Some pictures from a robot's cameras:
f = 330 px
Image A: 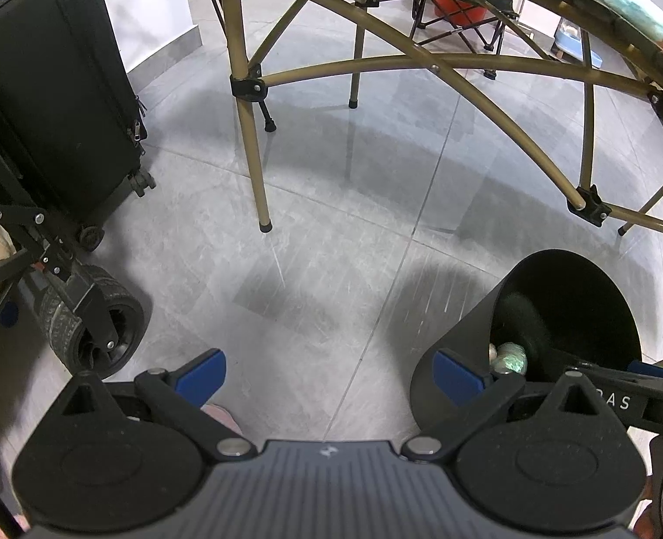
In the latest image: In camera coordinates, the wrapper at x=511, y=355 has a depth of forty centimetres.
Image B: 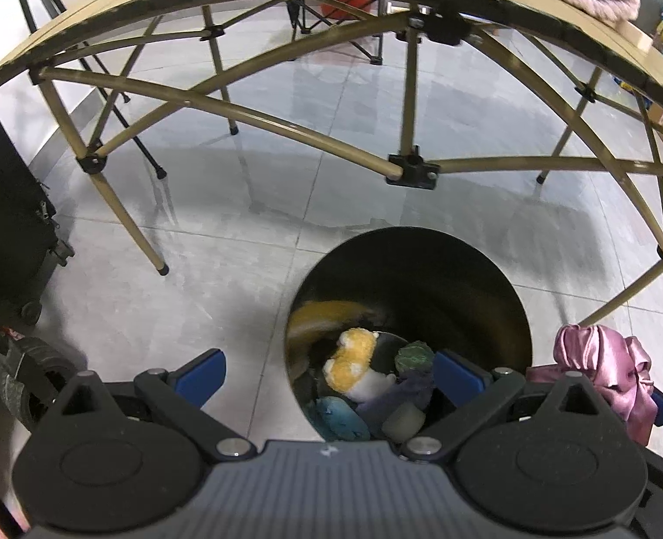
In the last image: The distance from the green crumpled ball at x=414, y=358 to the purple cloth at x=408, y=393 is five centimetres.
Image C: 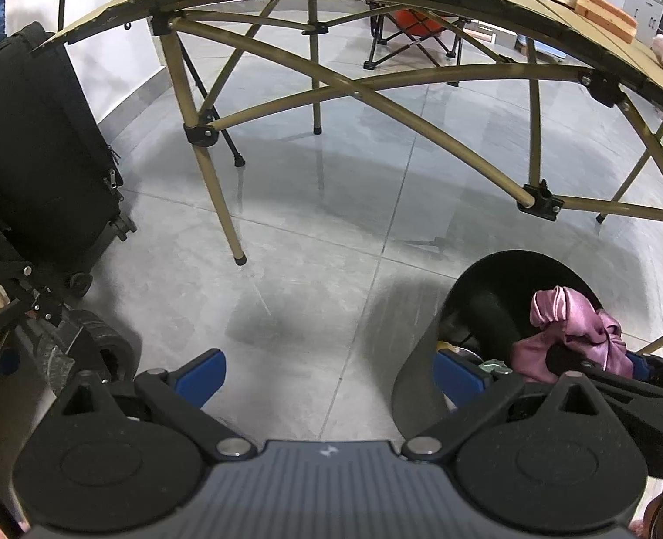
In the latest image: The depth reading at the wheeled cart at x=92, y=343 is thirty-six centimetres.
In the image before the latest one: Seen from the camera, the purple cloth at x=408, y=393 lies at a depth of forty-four centimetres.
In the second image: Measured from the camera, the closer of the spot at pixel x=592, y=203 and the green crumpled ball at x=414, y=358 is the green crumpled ball at x=414, y=358.
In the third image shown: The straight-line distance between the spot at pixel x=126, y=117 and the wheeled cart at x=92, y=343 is ninety-one centimetres.
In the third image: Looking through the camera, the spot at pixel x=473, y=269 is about twenty-nine centimetres away.
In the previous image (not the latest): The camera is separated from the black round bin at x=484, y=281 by thirty centimetres.
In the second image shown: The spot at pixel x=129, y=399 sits eight centimetres from the camera.
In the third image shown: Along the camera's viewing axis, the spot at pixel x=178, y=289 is fifty-eight centimetres out.
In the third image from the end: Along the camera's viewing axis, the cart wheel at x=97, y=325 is thirty-six centimetres out.
